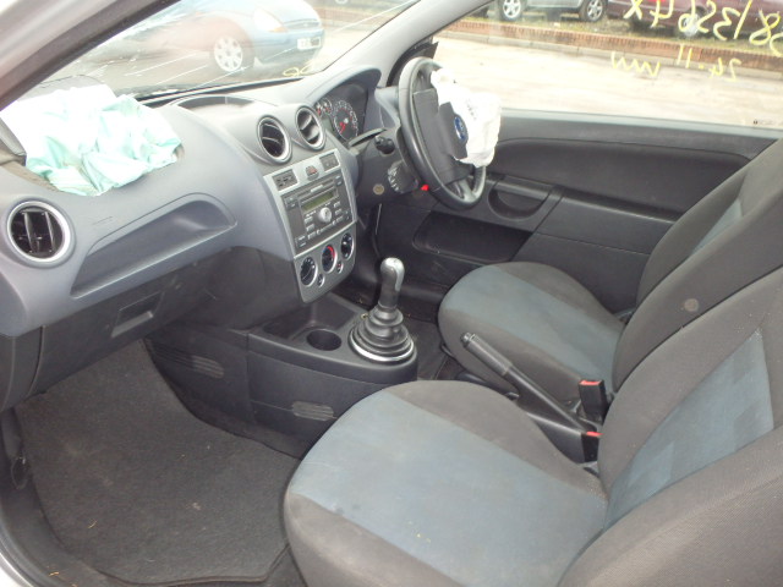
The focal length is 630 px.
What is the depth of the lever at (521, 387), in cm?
123.6
